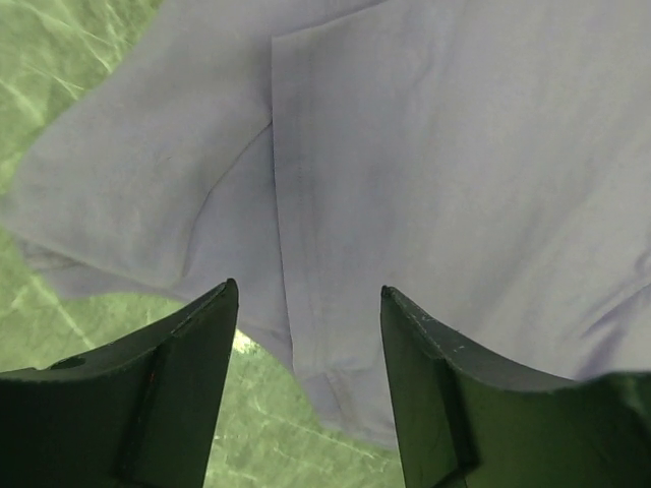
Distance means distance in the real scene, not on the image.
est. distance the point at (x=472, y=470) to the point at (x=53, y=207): 20.9 cm
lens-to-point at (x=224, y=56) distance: 18.9 cm
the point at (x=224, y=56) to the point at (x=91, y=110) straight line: 6.7 cm
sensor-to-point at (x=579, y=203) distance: 24.9 cm
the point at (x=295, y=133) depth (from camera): 20.4 cm
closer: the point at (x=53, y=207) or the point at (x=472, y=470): The point at (x=472, y=470)
